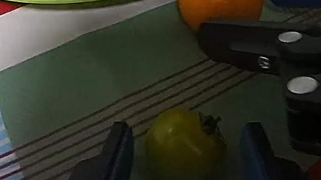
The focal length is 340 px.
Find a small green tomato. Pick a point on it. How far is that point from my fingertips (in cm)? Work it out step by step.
Where the fingertips would meet: pixel (185, 132), depth ≈ 13.1 cm
Small green tomato: pixel (184, 147), depth ≈ 10.9 cm
Forward = object depth - fingertip depth = 10.9 - 13.1 = -2.2 cm
Right of the fingertips ≈ 0.0 cm
Down from the fingertips ≈ 0.0 cm
Total distance = √(forward² + right² + down²) = √((-2.2)² + 0.0² + 0.0²) = 2.2 cm
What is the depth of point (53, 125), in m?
0.132
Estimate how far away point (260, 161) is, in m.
0.091
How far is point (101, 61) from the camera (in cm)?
15.5
